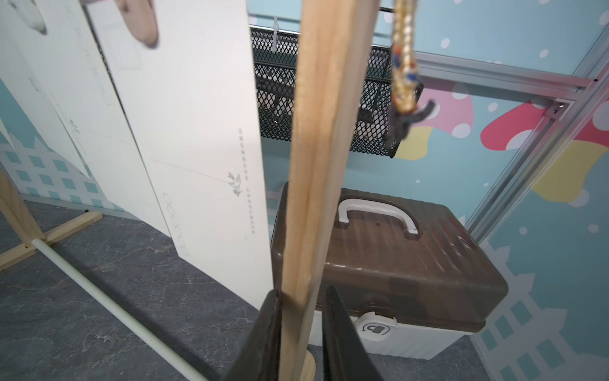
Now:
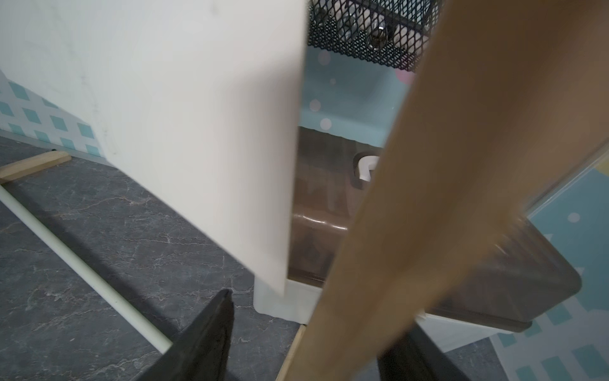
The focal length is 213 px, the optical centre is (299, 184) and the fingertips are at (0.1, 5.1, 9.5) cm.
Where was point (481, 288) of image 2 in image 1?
[438, 299]
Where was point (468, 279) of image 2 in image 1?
[424, 293]
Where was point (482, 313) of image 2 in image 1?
[445, 319]
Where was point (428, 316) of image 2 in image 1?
[400, 325]
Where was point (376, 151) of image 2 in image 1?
[360, 195]
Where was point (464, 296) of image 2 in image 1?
[426, 306]
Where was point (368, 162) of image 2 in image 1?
[347, 205]
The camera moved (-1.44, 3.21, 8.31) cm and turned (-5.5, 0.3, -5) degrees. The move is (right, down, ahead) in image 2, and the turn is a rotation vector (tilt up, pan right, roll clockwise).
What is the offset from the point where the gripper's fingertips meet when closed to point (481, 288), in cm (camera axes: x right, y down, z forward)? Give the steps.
Same point in image 1: (438, 299)
Lens distortion: small
With the camera's turn undone = (438, 299) rotated by (5.5, -0.3, 5) degrees = (421, 284)
Shift in x = 421 - 481 = -60 px
Pixels from centre = 421 - 299 = 122 px
Depth = (focal length · move right - pixels from centre · move ahead) / shift = (213 · (-1.44) - 122 · 8.31) / (-60) = (-306.72 - 1013.82) / (-60) = -1320.54 / (-60) = 22.0 cm
Right of the camera ≈ 18.8 cm
Down from the camera ≈ 10.0 cm
Offset = (right, down, depth) - fingertips = (18.8, 10.0, 22.0) - (0.1, 5.1, 9.5) = (18.7, 4.9, 12.5) cm
Between the fingers? no
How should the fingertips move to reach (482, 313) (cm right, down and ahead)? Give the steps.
Same point in image 1: (445, 319)
Lens distortion: small
With the camera's turn undone = (445, 319) rotated by (5.5, -0.3, 5) degrees = (425, 303)
Shift in x = 425 - 482 = -57 px
Pixels from centre = 425 - 299 = 126 px
Depth = (focal length · move right - pixels from centre · move ahead) / shift = (213 · (-1.44) - 126 · 8.31) / (-57) = (-306.72 - 1047.06) / (-57) = -1353.78 / (-57) = 23.8 cm
Right of the camera ≈ 20.5 cm
Down from the camera ≈ 13.4 cm
Offset = (right, down, depth) - fingertips = (20.5, 13.4, 23.8) - (0.1, 5.1, 9.5) = (20.4, 8.3, 14.3) cm
Between the fingers? no
